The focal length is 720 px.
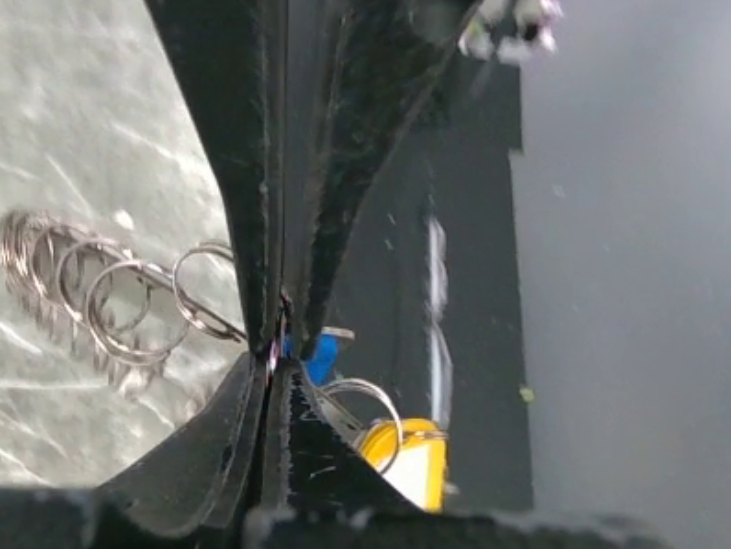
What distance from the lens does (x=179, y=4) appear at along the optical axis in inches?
3.31

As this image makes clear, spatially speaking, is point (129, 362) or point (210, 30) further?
point (129, 362)

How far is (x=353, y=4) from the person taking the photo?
85 millimetres

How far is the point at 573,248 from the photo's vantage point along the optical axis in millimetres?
442

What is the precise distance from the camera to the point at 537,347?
413 mm

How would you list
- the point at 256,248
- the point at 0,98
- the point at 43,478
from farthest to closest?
the point at 0,98 > the point at 43,478 > the point at 256,248

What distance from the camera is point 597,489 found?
395 millimetres

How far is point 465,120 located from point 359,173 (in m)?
0.36

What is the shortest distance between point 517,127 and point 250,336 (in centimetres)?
36.1

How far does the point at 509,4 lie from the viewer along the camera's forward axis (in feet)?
1.60

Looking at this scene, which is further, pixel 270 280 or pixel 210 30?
pixel 270 280

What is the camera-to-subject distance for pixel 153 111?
39.9 centimetres

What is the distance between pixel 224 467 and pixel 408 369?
30.6cm

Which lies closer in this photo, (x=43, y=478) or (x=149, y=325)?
(x=43, y=478)

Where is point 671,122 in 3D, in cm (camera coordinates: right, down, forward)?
(20.3, -10.1, 49.7)

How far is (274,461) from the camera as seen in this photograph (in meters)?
0.09

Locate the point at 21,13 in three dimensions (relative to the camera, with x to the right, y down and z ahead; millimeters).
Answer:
(-197, -150, 396)

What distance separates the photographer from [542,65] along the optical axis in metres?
0.48

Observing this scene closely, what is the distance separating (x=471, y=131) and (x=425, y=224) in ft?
0.24

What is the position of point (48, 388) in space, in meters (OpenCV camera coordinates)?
(-0.154, 0.055, 0.336)

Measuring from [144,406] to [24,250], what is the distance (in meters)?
0.10

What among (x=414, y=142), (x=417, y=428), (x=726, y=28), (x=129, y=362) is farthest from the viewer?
(x=726, y=28)

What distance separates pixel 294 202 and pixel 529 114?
1.255 feet
